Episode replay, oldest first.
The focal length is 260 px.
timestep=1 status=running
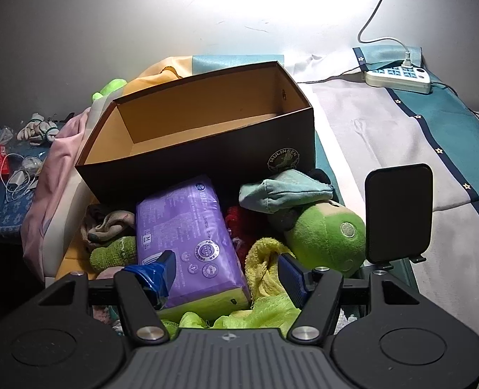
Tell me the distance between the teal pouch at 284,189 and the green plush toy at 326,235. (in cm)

5.9 cm

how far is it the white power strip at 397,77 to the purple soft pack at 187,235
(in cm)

56.8 cm

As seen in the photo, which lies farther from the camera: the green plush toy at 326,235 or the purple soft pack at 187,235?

The purple soft pack

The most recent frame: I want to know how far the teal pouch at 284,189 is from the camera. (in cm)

24.5 cm

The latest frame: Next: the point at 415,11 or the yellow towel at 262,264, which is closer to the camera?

The yellow towel at 262,264

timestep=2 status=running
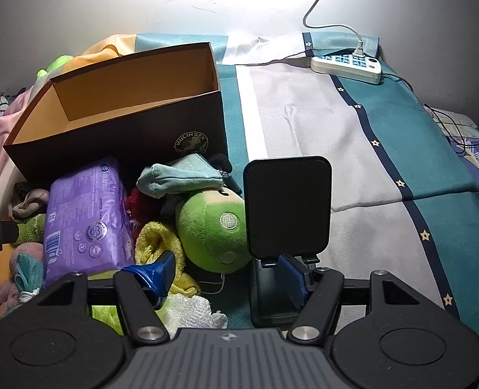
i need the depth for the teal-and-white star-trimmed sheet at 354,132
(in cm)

39.7 cm

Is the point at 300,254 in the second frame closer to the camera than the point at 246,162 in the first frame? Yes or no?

Yes

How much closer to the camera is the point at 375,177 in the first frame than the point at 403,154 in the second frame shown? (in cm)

16.9 cm

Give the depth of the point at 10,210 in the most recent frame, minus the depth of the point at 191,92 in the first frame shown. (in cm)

-18.5 cm

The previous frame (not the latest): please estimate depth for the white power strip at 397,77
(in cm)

48.8 cm

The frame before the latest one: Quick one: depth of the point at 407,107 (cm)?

45.0 cm

